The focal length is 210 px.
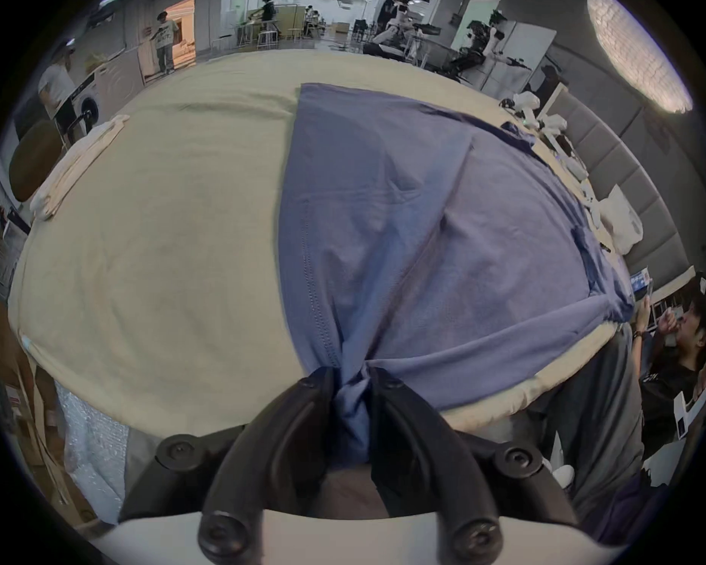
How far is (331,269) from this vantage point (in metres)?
0.146

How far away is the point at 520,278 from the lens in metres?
0.180

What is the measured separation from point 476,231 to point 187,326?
0.823 feet

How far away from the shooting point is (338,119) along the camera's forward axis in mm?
209

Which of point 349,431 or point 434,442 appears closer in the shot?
point 434,442

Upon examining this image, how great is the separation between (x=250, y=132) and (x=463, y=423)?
0.332 meters

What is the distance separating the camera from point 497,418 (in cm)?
12.4

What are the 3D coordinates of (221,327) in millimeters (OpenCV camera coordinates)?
(-74, 25, 105)

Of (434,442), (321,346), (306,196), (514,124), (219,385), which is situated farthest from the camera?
(514,124)

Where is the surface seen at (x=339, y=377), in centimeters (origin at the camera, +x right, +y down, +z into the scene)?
(-0.8, 5.6, 11.8)

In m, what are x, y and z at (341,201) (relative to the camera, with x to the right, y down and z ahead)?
(-0.010, -0.069, 0.175)

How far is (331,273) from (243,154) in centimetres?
14.5

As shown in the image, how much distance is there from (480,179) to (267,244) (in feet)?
0.913

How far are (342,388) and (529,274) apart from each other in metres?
0.229

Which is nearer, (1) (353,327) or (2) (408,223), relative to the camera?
(1) (353,327)

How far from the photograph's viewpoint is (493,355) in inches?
5.57

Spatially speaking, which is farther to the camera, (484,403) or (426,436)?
(484,403)

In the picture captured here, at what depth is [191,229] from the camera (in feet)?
0.405

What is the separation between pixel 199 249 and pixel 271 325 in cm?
7.4

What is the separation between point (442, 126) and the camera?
10.23 inches

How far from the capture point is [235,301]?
0.368ft

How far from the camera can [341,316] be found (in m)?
0.137

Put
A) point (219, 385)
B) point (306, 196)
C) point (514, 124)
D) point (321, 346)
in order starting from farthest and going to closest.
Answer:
point (514, 124), point (306, 196), point (321, 346), point (219, 385)
